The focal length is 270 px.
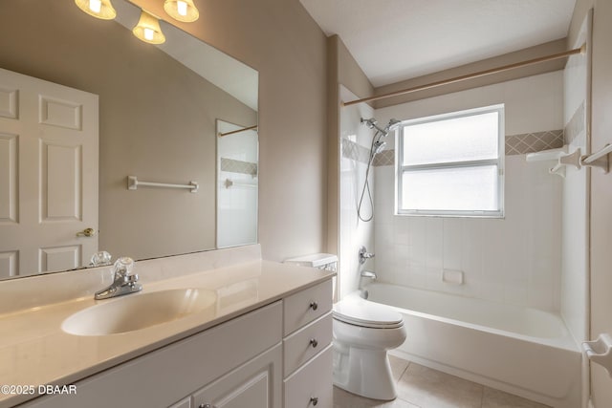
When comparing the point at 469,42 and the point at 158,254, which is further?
the point at 469,42

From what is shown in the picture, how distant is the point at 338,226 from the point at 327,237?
127 mm

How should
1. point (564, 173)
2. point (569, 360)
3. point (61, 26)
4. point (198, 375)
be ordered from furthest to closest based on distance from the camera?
1. point (564, 173)
2. point (569, 360)
3. point (61, 26)
4. point (198, 375)

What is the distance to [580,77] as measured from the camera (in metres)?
1.60

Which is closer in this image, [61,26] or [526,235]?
[61,26]

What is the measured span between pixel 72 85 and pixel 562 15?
2853 millimetres

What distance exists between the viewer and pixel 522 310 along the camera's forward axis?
2191 mm

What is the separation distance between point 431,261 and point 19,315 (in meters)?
2.71

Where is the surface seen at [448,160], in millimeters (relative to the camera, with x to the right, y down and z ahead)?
(1391, -428, 2646)

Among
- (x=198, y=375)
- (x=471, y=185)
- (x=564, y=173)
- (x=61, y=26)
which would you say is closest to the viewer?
(x=198, y=375)

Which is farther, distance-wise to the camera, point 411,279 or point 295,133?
point 411,279

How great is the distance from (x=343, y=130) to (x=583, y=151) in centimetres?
149

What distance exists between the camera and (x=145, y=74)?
1.11 metres

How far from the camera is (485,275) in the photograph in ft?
7.72

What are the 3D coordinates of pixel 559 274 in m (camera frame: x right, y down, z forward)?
(1.95, 0.54, 2.09)

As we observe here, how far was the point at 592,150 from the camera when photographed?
138 cm

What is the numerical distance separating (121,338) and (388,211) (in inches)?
101

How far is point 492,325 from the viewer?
2250 mm

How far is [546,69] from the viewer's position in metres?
2.13

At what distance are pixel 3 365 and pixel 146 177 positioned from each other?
0.72 meters

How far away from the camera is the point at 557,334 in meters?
1.83

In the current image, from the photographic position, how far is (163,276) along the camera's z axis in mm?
1118

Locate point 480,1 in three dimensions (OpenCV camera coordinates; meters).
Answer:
(1.13, -1.31, 1.76)
